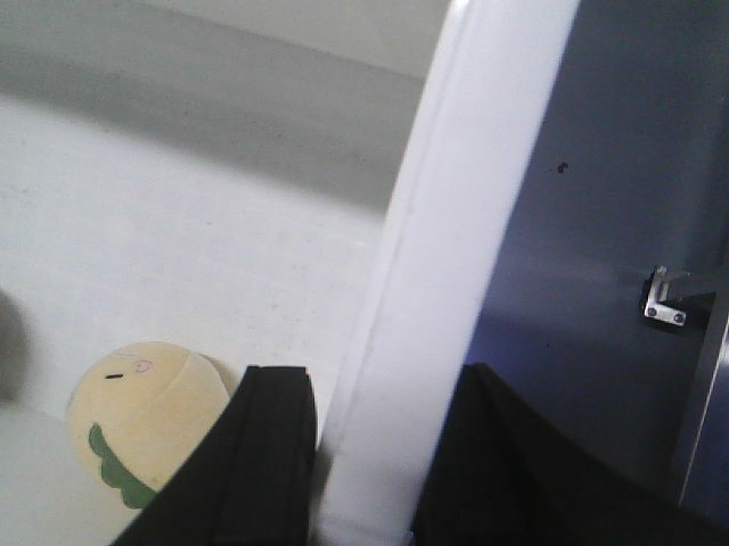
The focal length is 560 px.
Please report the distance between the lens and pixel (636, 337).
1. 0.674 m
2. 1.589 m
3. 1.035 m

3

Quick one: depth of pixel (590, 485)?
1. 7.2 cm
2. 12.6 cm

1

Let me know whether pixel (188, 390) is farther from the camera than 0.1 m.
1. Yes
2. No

1

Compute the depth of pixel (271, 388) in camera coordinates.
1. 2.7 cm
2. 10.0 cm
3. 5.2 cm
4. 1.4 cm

2

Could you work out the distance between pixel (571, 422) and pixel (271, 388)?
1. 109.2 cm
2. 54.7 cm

1

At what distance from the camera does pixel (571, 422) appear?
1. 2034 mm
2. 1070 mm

2

